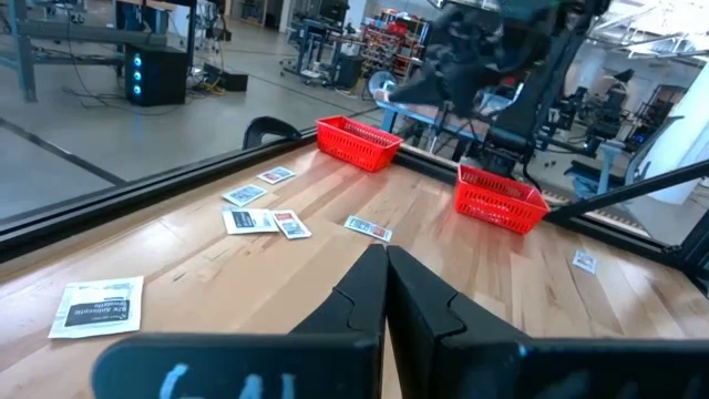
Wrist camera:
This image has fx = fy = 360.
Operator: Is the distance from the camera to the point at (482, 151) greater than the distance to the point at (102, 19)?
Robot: no
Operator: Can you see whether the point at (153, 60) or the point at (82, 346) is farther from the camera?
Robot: the point at (153, 60)
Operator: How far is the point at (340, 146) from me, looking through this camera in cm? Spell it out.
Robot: sixty-seven centimetres
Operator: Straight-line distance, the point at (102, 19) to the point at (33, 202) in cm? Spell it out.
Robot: two hundred two centimetres
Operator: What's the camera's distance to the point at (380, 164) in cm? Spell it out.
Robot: sixty-eight centimetres
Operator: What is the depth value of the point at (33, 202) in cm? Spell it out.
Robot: one hundred forty-nine centimetres
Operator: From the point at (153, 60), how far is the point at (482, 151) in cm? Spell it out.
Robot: two hundred eighty-nine centimetres
